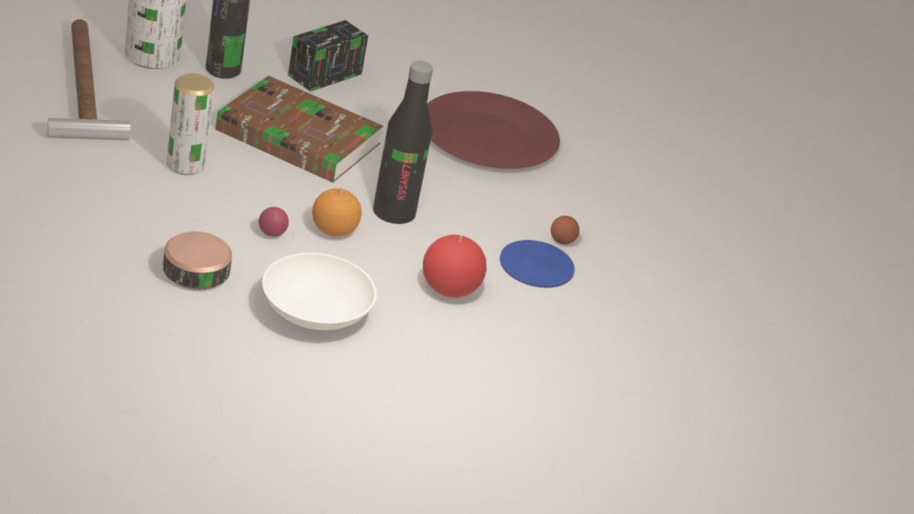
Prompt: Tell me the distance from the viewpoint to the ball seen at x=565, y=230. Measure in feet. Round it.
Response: 8

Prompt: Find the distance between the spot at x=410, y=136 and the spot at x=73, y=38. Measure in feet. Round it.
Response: 2

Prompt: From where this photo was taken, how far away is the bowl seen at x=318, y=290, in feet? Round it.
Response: 8

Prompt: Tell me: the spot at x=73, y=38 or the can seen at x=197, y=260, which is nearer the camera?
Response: can seen at x=197, y=260

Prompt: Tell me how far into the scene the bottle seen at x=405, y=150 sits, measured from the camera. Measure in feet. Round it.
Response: 8

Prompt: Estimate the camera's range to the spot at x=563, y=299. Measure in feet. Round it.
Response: 8

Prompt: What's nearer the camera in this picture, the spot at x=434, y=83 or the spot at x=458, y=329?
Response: spot at x=458, y=329

